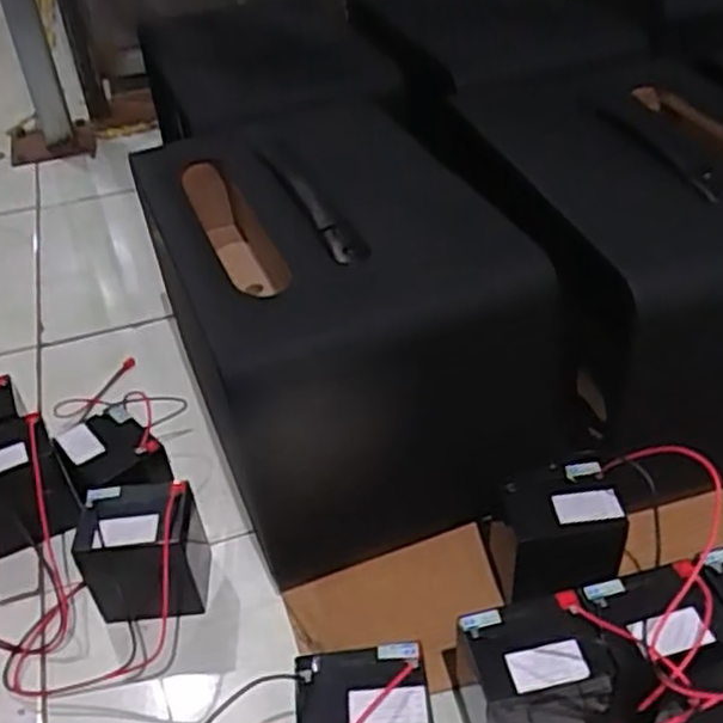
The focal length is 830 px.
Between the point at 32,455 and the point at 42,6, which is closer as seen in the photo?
the point at 32,455

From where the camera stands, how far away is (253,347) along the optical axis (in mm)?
647

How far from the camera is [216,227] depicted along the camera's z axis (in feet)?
2.834

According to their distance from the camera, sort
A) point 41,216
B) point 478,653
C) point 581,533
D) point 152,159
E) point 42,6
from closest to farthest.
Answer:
point 478,653 → point 581,533 → point 152,159 → point 41,216 → point 42,6

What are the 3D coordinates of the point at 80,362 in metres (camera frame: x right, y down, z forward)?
(-0.353, 0.002, 1.043)

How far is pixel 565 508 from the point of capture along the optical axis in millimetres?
653

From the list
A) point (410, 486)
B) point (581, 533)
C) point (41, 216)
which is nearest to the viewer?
point (581, 533)

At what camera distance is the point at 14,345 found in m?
1.049

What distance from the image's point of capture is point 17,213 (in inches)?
50.84

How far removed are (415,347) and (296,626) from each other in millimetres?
257

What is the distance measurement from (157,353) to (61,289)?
402 mm

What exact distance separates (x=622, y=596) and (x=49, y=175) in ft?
3.952

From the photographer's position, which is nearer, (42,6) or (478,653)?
(478,653)

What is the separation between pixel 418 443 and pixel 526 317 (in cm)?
17.9

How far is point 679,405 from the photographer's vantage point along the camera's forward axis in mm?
738

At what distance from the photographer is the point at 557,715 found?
61.3 cm

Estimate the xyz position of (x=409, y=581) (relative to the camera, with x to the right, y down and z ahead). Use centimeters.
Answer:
(4.2, 19.3, 72.5)

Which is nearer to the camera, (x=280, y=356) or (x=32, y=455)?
(x=280, y=356)

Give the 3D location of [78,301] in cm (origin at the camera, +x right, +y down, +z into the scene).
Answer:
(-47.0, -9.9, 138.1)

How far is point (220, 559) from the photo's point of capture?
2.507 ft

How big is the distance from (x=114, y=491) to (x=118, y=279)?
2.326ft

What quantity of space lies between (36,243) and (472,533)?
34.26 inches

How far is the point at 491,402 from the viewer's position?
28.86 inches
